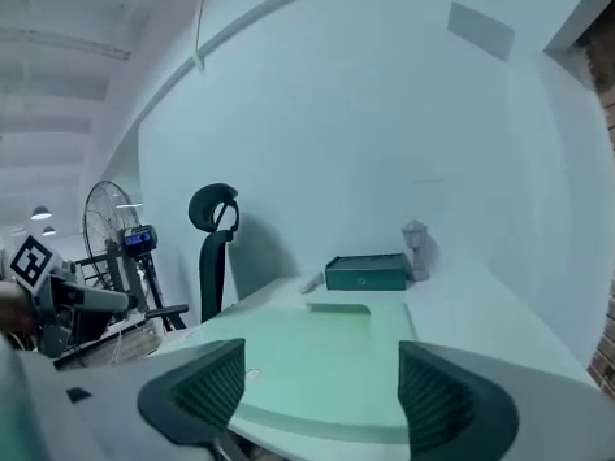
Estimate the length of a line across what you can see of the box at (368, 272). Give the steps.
Real span ≈ 24.0 cm
Endpoints: (325, 272), (406, 272)
Span in the image = 406 - 325 = 81 px
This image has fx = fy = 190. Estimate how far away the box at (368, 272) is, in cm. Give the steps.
Depth = focal length × real span / span in the image = 190 × 24.0 / 81 = 56.3 cm
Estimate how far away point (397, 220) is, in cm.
62.5
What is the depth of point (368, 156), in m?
0.624
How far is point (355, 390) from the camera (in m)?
0.218
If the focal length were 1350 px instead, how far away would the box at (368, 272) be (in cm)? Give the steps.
Depth = focal length × real span / span in the image = 1350 × 24.0 / 81 = 400.0 cm
